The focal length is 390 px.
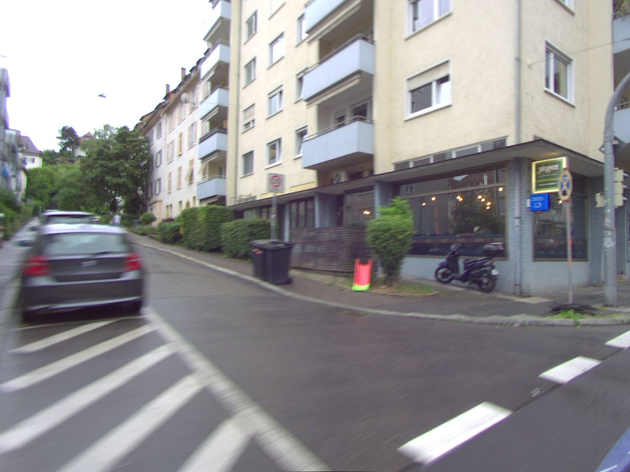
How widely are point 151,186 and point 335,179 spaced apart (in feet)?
120

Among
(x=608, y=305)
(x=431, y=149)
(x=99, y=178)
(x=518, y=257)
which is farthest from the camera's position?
(x=99, y=178)

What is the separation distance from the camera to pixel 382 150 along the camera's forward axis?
44.1ft

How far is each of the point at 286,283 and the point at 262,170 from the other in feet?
42.3

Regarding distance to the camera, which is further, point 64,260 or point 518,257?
point 518,257

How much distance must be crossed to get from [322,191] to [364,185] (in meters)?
2.33

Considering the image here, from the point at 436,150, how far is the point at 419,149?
2.46 feet

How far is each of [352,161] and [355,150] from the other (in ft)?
5.13

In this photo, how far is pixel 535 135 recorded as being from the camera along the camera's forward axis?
9891mm

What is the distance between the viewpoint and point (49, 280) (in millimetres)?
5515

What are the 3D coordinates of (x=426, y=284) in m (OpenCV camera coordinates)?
(3.07, 1.27, 10.64)

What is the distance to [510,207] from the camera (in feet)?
32.4

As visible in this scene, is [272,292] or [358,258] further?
[358,258]

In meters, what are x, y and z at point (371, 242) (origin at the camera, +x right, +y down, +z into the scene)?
(1.38, 0.14, 9.51)

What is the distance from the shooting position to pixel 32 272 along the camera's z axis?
18.1ft

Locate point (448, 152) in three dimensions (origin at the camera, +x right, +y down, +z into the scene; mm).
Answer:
(4193, -2522, 12051)

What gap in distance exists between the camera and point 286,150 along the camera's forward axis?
65.3ft

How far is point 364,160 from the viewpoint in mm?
14574

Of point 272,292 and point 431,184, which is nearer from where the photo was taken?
point 272,292

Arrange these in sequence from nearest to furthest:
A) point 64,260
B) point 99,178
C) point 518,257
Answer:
point 64,260 < point 518,257 < point 99,178

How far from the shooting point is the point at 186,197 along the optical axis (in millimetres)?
34356

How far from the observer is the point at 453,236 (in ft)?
37.7

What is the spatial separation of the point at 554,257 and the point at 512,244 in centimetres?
225
